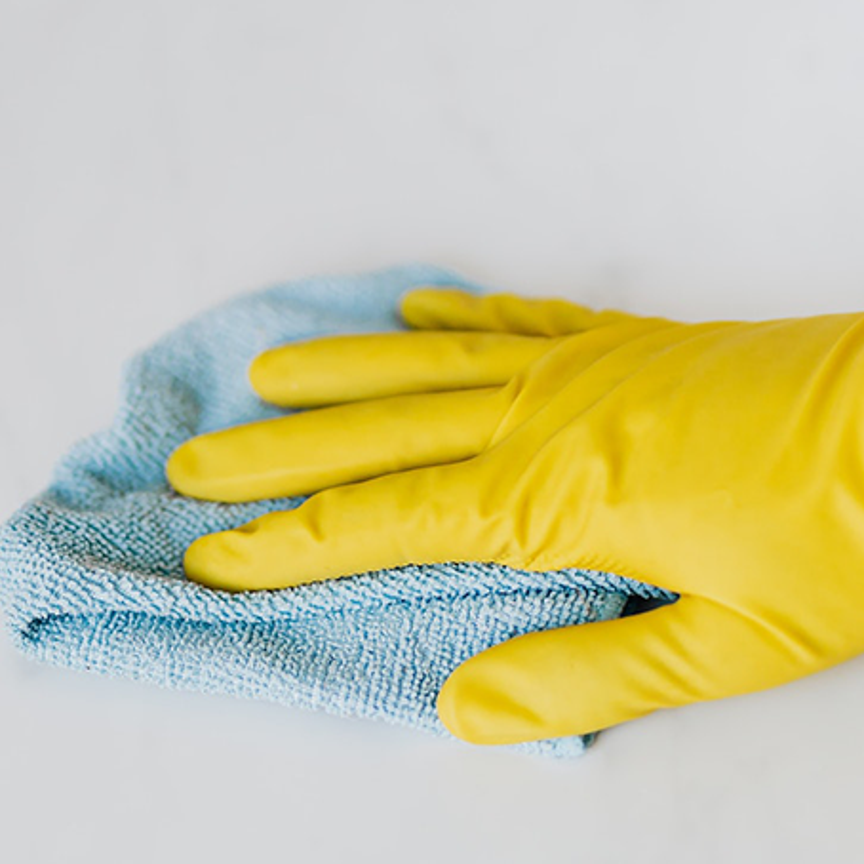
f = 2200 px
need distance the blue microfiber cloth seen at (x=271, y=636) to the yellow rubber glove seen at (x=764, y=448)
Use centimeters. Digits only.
11.5

